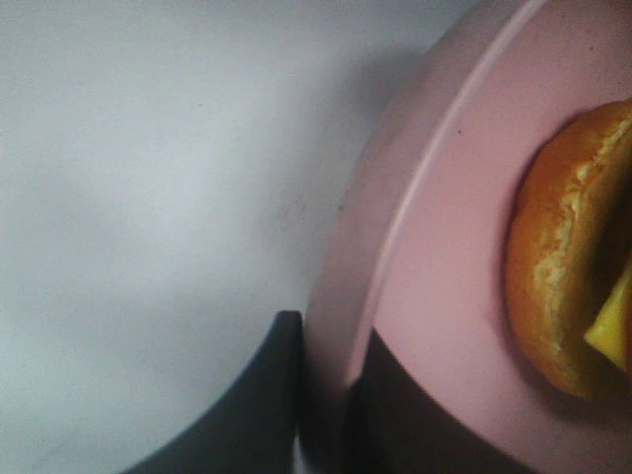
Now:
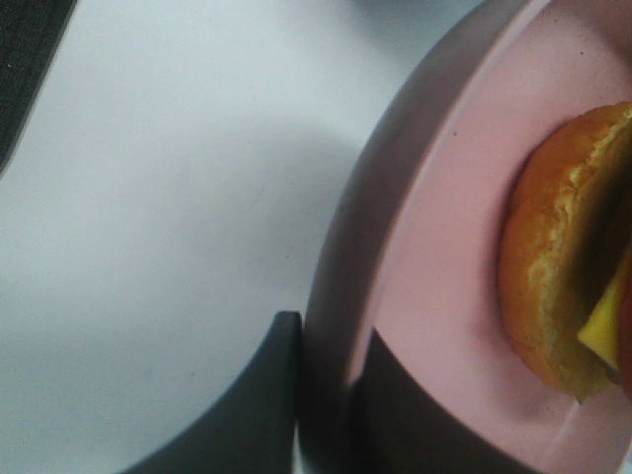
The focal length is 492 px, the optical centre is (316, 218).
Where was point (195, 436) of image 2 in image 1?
on the gripper
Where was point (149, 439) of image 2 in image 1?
out of view
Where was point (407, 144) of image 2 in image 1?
moved
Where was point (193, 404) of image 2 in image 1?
out of view
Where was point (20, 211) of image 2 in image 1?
out of view
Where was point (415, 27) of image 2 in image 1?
[14, 57]
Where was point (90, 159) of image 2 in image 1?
out of view
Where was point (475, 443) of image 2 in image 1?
on the gripper
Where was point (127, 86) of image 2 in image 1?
out of view
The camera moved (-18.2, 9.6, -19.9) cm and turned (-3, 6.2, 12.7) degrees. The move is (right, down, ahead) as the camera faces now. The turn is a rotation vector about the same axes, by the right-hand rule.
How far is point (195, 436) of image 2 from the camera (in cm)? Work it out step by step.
In image 1: it moves with the camera, so can't triangulate
Depth ≈ 6.8 cm
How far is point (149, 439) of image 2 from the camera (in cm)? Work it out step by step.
In image 1: out of view, so can't triangulate
Depth ≈ 25.9 cm
